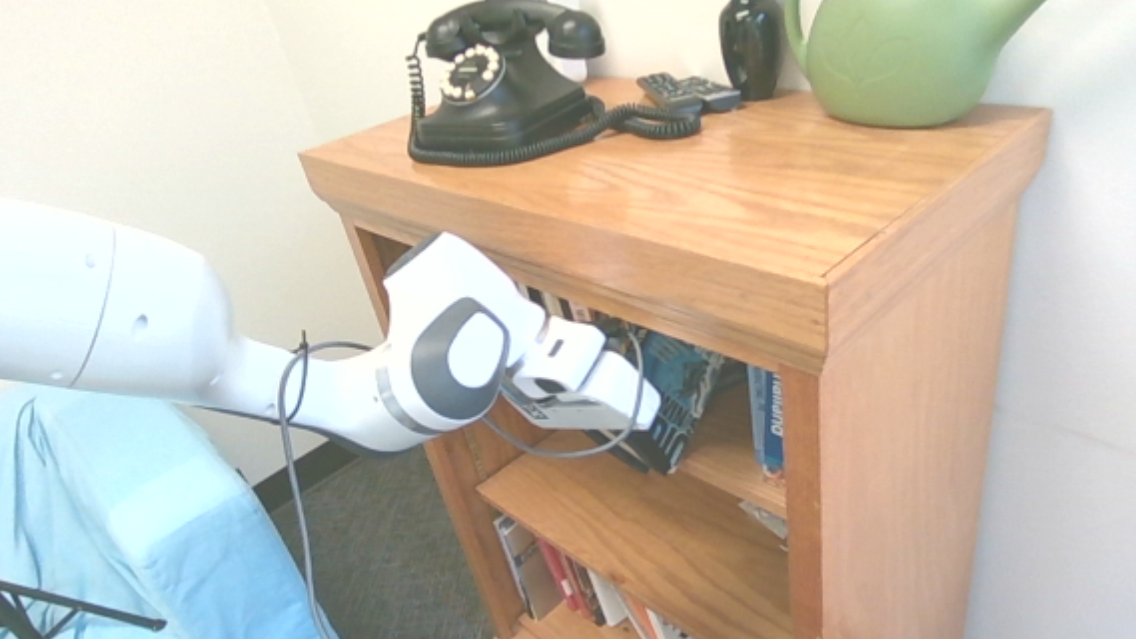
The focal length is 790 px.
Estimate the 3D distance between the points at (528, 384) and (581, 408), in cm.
6.6
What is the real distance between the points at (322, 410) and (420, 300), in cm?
13.0
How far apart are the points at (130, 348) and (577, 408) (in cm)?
39.1
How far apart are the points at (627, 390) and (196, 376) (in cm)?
34.7
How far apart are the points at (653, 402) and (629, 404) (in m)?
0.03
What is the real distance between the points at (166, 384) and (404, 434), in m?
0.20
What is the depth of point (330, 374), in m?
0.70
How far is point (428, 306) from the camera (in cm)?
66.0
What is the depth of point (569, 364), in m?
0.70
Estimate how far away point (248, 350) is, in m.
0.63
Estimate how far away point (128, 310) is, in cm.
47.2
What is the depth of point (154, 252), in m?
0.49
